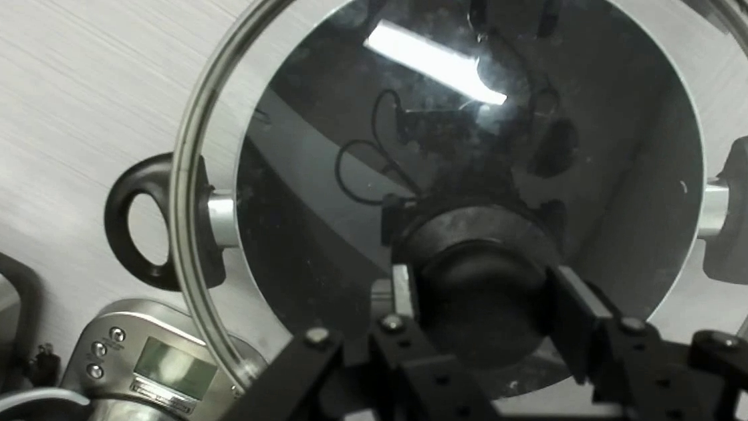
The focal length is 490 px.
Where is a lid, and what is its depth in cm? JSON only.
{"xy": [576, 129], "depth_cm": 18.4}
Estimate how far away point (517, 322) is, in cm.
15.4
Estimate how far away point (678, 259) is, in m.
0.201
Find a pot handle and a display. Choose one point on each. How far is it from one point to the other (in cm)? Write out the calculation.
Pot handle: pixel (145, 179), depth ≈ 25.9 cm
Display: pixel (166, 363), depth ≈ 40.8 cm
Offset in the image plane ≈ 14.6 cm
Depth offset = 40.8 - 25.9 = 14.9 cm
Distance = √(offset in the image plane² + depth offset²) = √(14.6² + 14.9²) = 20.9 cm
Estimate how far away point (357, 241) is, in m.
0.207
